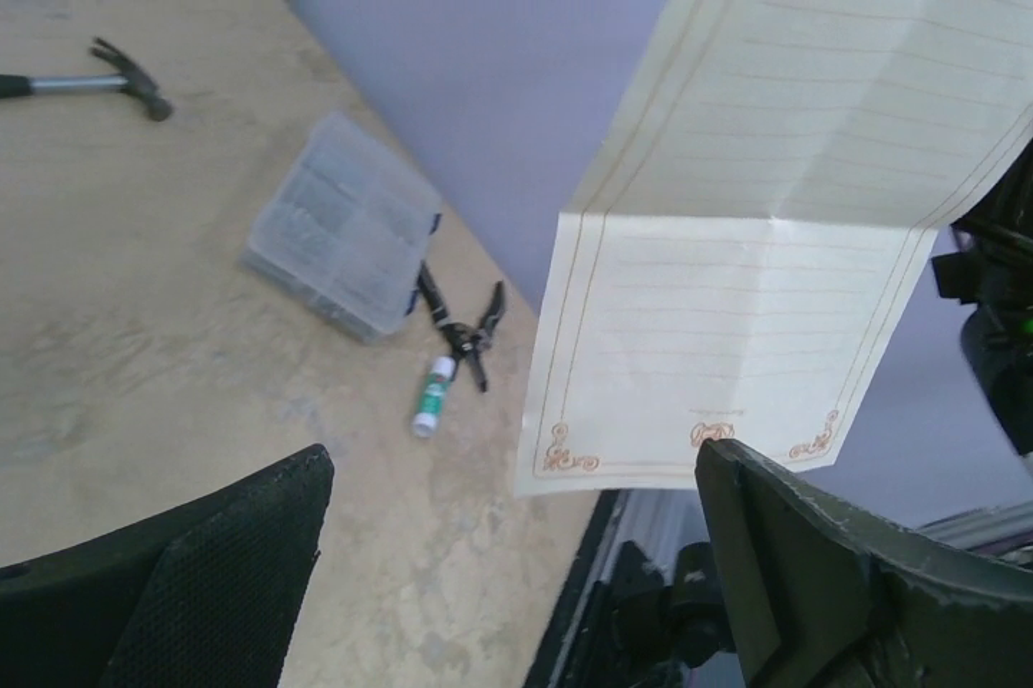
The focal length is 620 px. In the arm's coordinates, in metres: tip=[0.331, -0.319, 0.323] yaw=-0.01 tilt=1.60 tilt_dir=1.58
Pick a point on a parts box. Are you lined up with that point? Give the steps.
Parts box: at (345, 224)
Spot straight below the gripper: below the image
Error right in the image ≈ 0.008 m
Error up in the image ≈ 0.361 m
Image right, in the arm's axes = (cos(yaw), sin(yaw)) = (cos(-0.01), sin(-0.01)) = (1.000, -0.010)
Image up, in the arm's axes = (-sin(yaw), cos(yaw)) = (0.010, 1.000)
Move = error right × image right + error up × image up = 0.008 × (1.000, -0.010) + 0.361 × (0.010, 1.000) = (0.012, 0.361) m
Goal = tip + move = (0.331, -0.319) + (0.012, 0.361) = (0.343, 0.042) m
Distance to move = √(0.012² + 0.361²) = 0.361 m
Lined up (within 0.02 m)? 0.361 ≥ 0.02, so no
